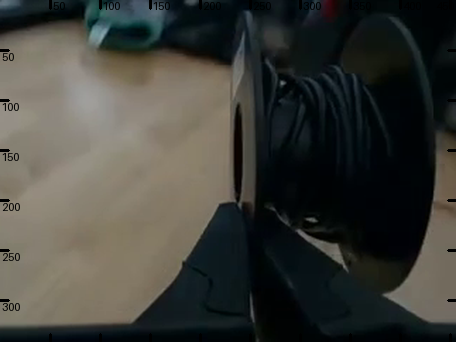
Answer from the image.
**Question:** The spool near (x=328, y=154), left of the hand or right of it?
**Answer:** The spool near (x=328, y=154)? right.

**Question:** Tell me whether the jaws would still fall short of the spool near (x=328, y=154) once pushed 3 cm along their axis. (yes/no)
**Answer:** no

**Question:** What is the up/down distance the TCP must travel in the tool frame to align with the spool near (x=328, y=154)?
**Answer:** That's 1.4 cm up, gripper frame.

